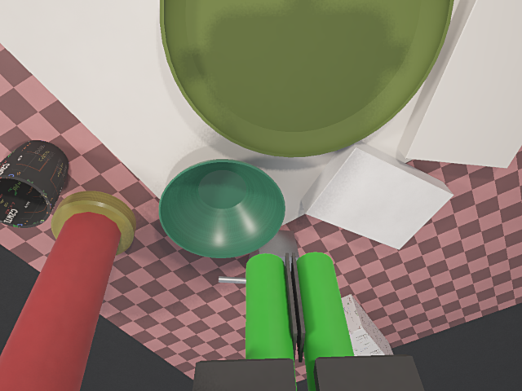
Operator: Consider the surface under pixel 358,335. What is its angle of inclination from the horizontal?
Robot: 1°
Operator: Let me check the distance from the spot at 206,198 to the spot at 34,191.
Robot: 18cm
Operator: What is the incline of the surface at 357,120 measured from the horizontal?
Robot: 36°
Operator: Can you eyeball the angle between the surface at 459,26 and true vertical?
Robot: 1°
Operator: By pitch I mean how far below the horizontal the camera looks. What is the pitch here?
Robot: 53°
